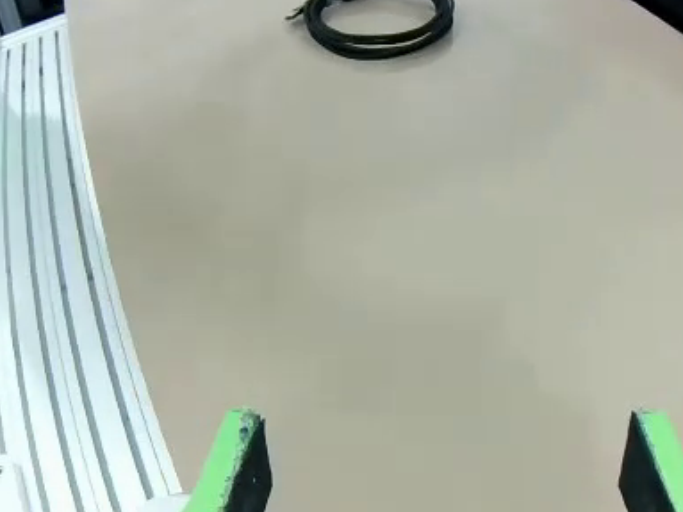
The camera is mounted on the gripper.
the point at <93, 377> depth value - 53.3 centimetres
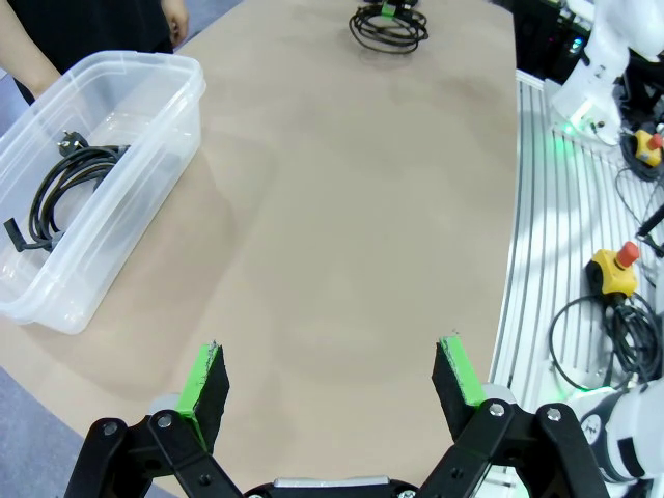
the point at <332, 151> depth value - 46.1 centimetres
